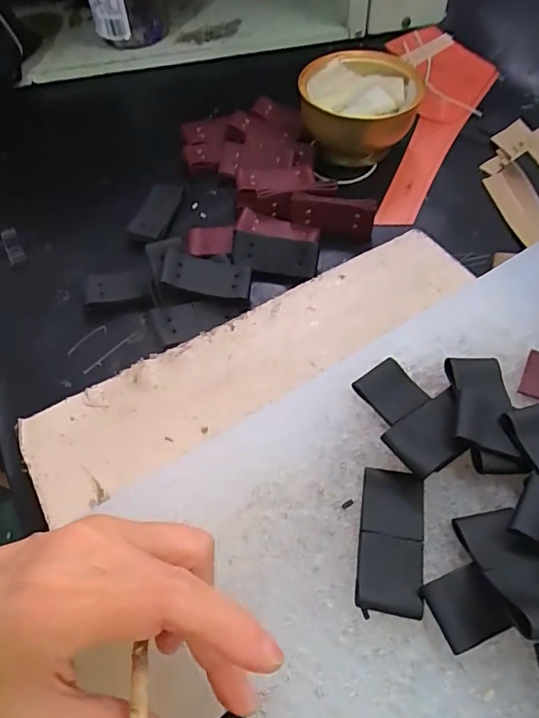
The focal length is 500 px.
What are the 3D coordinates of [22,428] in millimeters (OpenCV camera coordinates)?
(-141, 40, 279)

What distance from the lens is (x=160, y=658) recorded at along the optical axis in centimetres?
18.6

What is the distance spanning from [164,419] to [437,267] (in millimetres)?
207

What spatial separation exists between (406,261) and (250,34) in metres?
0.389

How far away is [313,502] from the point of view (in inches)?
9.08

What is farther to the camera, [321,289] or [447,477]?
[321,289]

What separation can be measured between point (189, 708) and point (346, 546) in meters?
0.088

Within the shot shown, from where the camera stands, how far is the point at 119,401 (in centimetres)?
28.6

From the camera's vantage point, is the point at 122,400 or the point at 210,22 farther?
the point at 210,22

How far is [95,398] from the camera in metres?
0.287

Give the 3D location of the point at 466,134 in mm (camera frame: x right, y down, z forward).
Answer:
(179, -203, 464)

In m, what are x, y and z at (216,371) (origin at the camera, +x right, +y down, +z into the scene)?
(-0.032, 0.008, 0.296)

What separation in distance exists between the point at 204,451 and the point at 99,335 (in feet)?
0.468

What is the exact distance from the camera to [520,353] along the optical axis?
27.3cm

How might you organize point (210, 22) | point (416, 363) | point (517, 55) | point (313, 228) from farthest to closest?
1. point (210, 22)
2. point (517, 55)
3. point (313, 228)
4. point (416, 363)

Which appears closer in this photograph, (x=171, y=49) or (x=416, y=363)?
(x=416, y=363)

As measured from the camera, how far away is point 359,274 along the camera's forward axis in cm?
34.2

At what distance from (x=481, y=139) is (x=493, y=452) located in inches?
13.76

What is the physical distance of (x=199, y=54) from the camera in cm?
54.8

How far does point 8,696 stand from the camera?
150mm

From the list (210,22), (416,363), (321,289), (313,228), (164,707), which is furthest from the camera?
(210,22)

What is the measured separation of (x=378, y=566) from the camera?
8.20 inches

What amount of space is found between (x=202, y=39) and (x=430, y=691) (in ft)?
2.092
